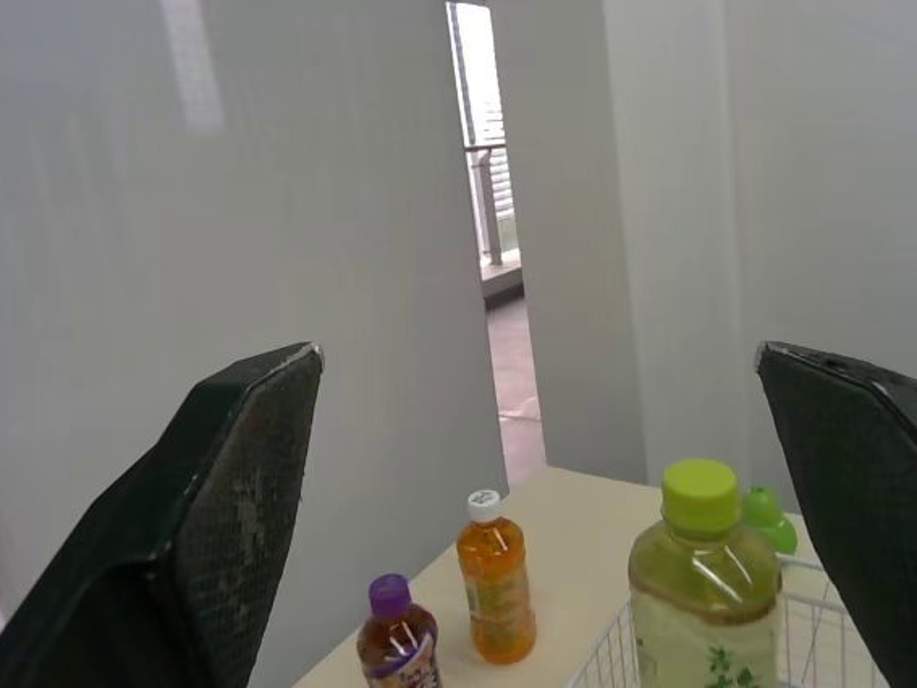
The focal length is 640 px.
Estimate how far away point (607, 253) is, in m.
0.873
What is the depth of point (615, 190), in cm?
83.7
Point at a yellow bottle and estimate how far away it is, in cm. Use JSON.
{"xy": [704, 573], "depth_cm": 27.4}
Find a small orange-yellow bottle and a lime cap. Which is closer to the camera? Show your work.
Small orange-yellow bottle: pixel (492, 551), depth ≈ 51.8 cm
Lime cap: pixel (704, 513), depth ≈ 27.8 cm
Depths: 27.8 < 51.8
Closer to the camera: lime cap
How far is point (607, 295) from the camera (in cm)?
89.0
